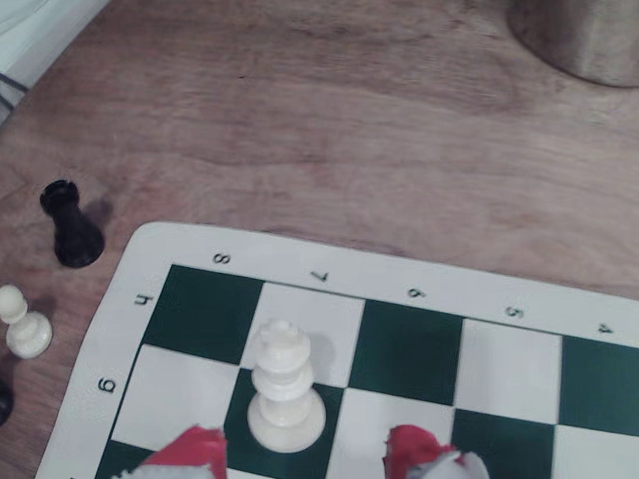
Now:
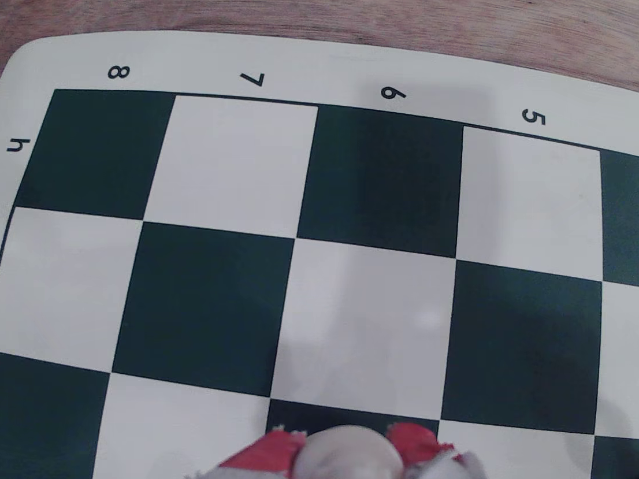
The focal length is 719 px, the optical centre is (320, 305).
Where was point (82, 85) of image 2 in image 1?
[193, 264]
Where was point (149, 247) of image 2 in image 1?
[243, 384]
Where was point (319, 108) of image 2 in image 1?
[365, 301]
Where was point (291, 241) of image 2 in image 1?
[342, 389]
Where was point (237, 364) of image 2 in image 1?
[301, 466]
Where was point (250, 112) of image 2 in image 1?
[317, 300]
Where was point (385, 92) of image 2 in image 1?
[410, 293]
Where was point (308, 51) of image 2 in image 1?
[360, 258]
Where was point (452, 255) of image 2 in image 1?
[452, 404]
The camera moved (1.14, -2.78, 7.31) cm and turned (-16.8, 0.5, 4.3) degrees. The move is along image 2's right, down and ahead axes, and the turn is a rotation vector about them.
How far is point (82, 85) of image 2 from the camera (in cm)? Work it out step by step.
Match in image 1: (193, 264)
Lens distortion: too large to triangulate
Depth: about 17.8 cm
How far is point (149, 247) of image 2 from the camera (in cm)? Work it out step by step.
Match in image 1: (243, 384)
Lens distortion: small
Corrected for the turn = (243, 384) rotated by (16.8, -0.5, -4.3) degrees = (234, 177)
Disparity in x = 234 - 149 = 85 px
Pixels from centre = 234 - 320 = -86 px
Depth = (focal length * move right - pixels from centre * move ahead) / disparity = (719 * 1.14 - (-86) * 7.31) / 85 = (819.66 - (-628.66)) / 85 = 1448.32 / 85 = 17.0 cm
